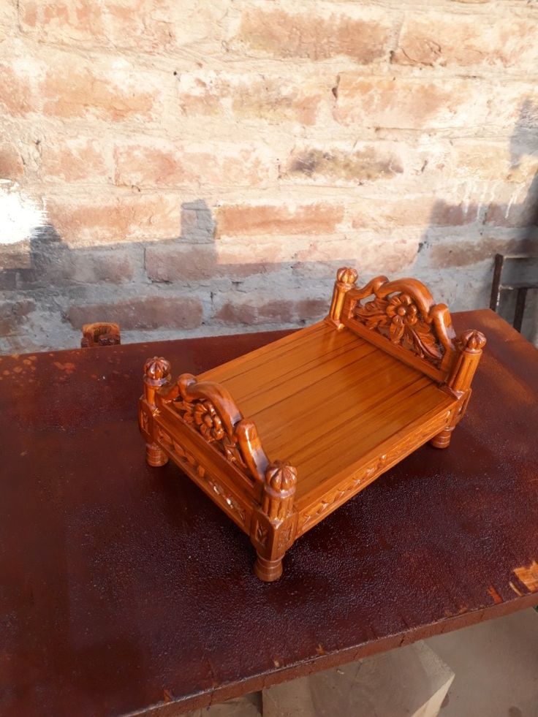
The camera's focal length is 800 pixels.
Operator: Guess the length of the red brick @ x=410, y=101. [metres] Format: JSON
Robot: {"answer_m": 0.239}
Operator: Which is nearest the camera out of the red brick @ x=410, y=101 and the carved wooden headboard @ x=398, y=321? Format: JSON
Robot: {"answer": "carved wooden headboard"}
